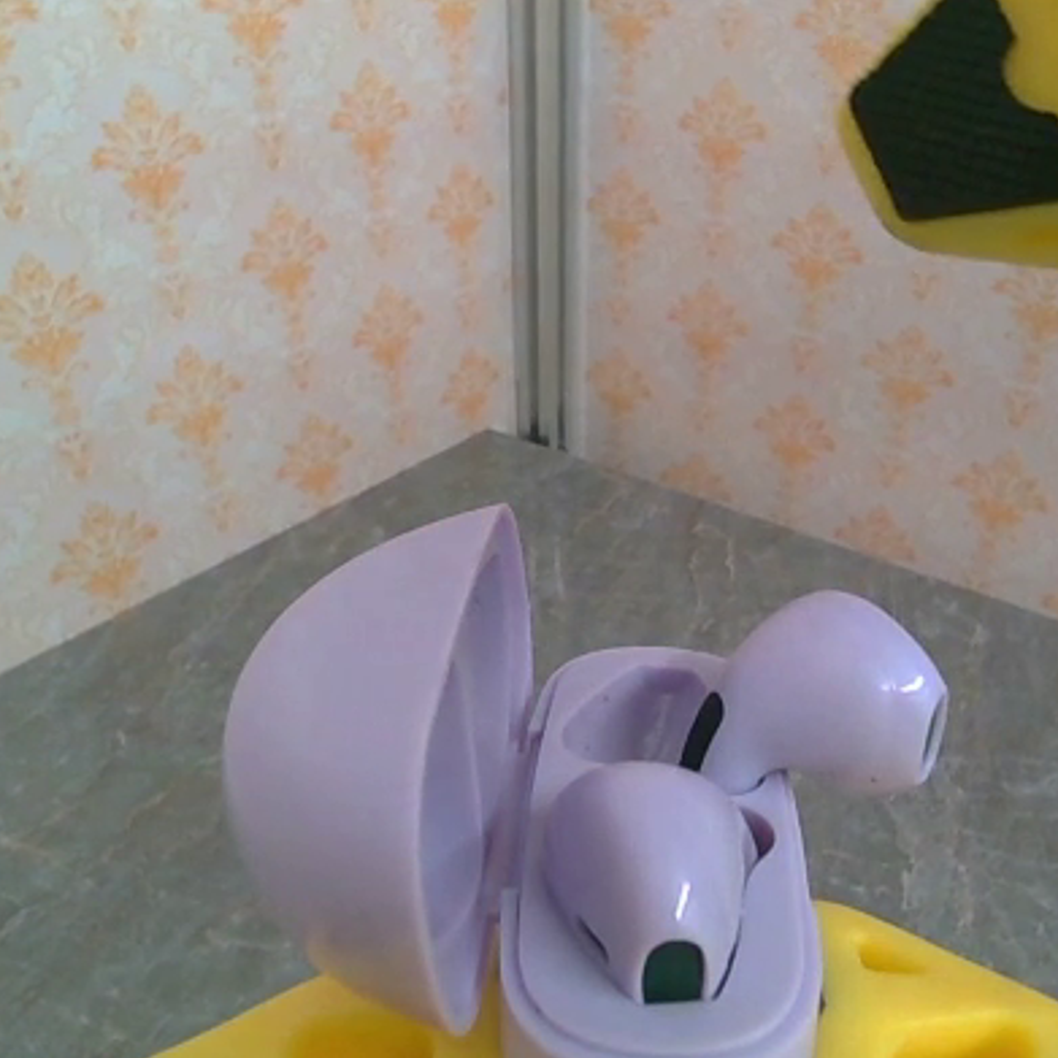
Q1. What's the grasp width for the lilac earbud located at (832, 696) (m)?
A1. 0.017

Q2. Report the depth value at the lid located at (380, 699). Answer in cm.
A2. 6.2

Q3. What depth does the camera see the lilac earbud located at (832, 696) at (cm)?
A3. 7.5

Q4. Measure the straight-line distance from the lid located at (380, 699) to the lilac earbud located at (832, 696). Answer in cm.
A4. 3.1

